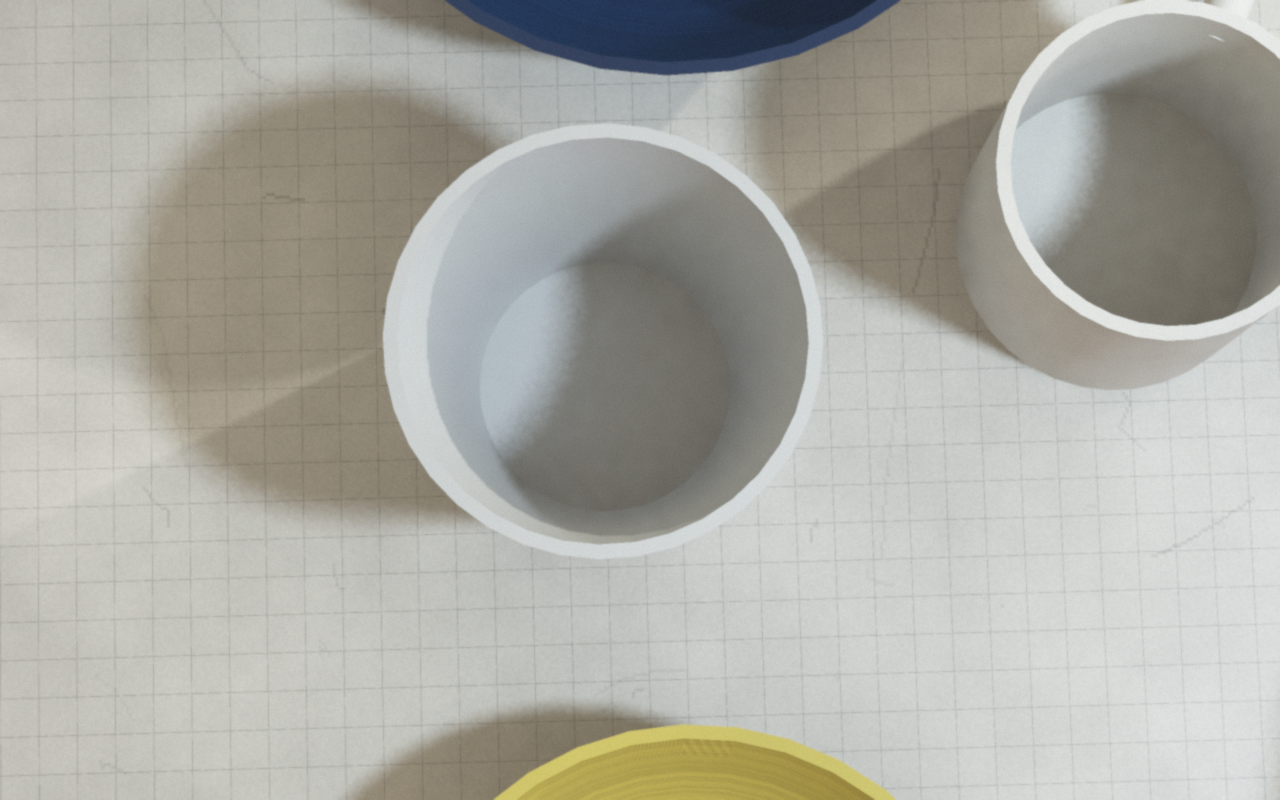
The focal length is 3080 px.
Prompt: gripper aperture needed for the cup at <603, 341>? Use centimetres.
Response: Roughly 9.1 centimeters

